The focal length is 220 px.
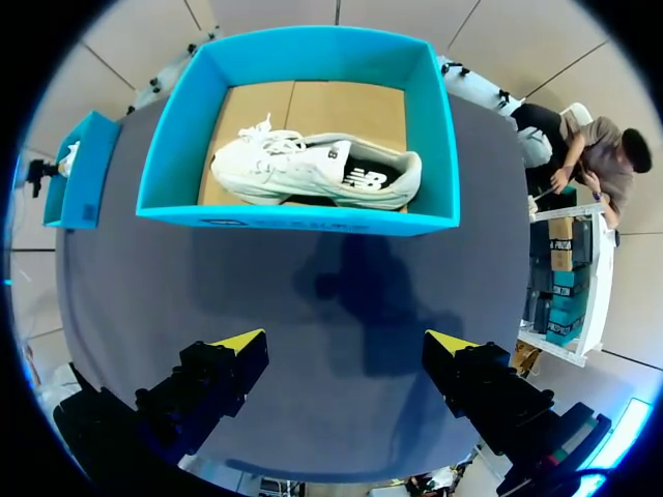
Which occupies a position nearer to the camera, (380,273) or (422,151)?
(422,151)

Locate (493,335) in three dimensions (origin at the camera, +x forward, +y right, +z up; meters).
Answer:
(0.356, 0.308, -0.170)

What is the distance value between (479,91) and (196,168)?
6.651 feet

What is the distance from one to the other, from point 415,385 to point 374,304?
0.621 ft

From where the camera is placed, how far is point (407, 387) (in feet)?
1.120

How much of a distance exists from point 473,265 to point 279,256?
33.6 centimetres

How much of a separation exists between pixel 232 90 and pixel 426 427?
0.818 m

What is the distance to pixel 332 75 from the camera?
0.299m

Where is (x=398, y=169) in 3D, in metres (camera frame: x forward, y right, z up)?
(0.267, 0.069, 0.113)

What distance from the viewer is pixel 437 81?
19.9 cm

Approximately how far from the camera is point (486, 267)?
35.1 cm

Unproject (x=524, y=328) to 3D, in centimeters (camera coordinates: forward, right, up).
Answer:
(101.4, 117.6, -48.7)

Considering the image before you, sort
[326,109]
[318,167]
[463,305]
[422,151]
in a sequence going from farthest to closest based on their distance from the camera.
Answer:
1. [463,305]
2. [326,109]
3. [422,151]
4. [318,167]

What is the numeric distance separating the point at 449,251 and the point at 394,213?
20.4 cm

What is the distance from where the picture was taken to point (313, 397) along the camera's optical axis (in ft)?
1.076

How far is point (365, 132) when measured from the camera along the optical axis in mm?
324

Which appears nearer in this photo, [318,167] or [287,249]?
[318,167]

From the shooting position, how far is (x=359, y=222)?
216 mm

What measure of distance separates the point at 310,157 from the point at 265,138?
70 mm

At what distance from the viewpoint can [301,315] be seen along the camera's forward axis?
1.069 feet

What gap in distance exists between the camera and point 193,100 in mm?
214

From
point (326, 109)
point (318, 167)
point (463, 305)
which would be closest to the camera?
point (318, 167)

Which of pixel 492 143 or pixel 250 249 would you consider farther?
pixel 492 143
